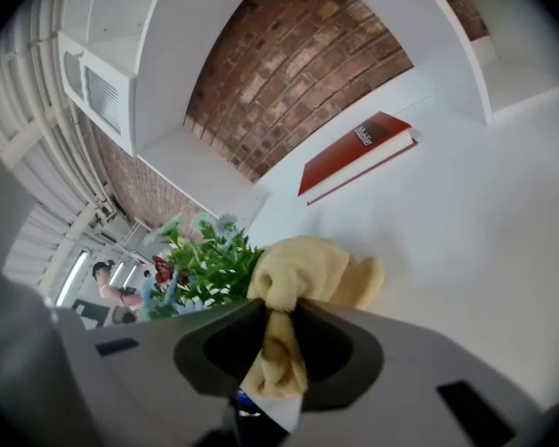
What's the range from the camera to the spot at pixel (259,168)? Answer: About 0.684 m.
Camera-to-spot at pixel (285,285) range? Answer: About 0.098 m.
How far apart, point to point, are the spot at pixel (259,168) and the spot at pixel (148,215)? Answer: About 2.203 m.
Would you say the spot at pixel (254,132) lies more than 1.3 m from where the camera is? Answer: No.
The spot at pixel (367,193) is how far from the camera? Answer: About 0.224 m.
